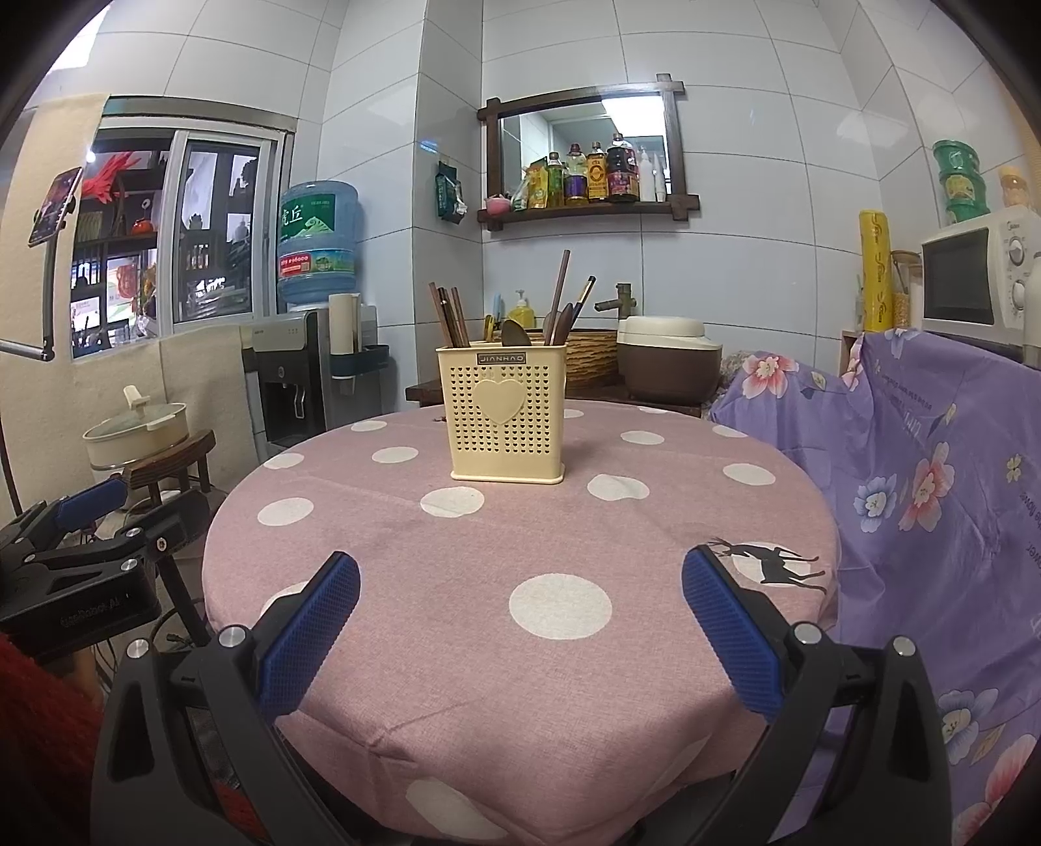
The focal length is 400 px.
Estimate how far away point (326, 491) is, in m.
0.44
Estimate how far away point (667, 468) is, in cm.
48.1
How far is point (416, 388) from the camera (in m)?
1.10
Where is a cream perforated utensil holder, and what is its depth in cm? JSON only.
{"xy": [504, 395], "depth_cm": 42.6}
